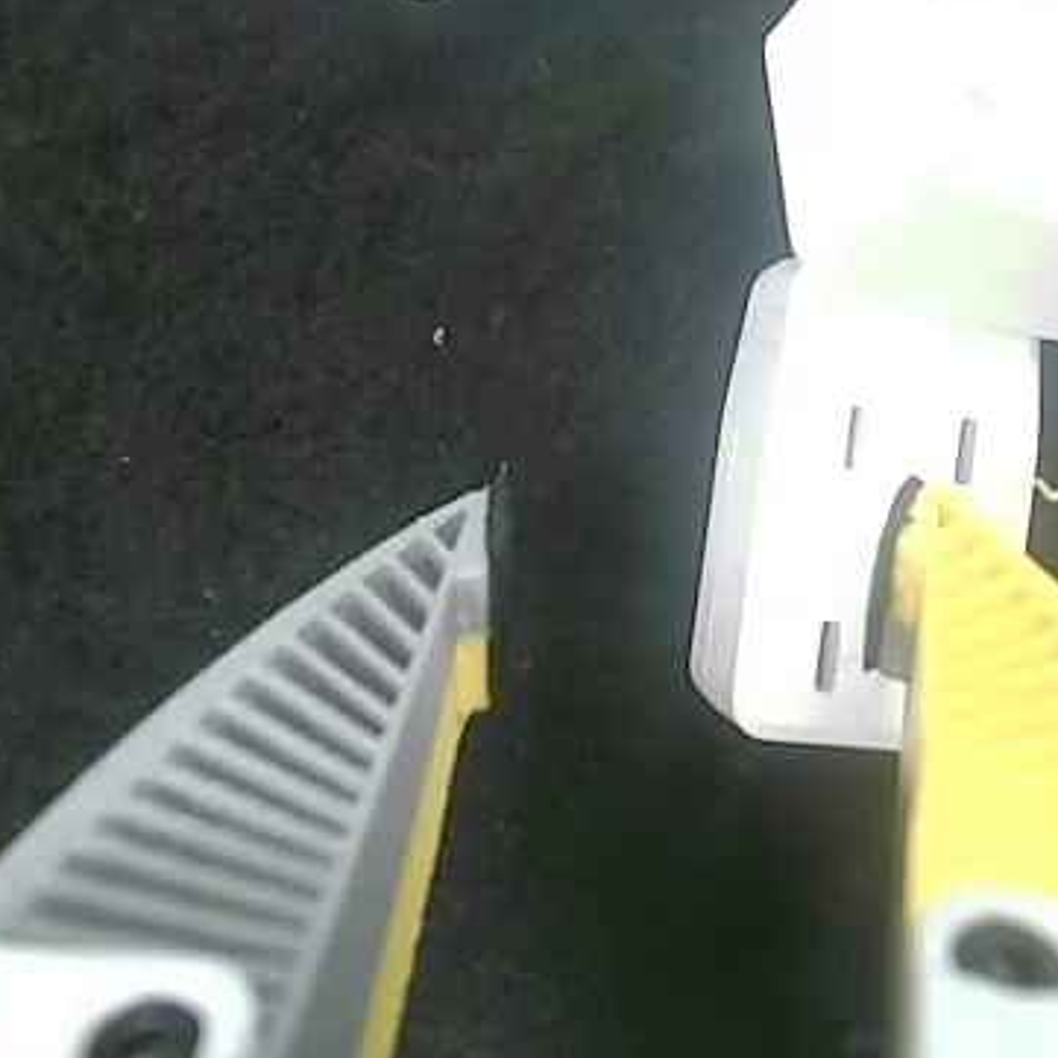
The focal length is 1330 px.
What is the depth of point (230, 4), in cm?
14.3
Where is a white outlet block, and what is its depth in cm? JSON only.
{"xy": [854, 400], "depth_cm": 13.3}
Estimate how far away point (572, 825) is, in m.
0.149
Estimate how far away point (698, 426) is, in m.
0.151
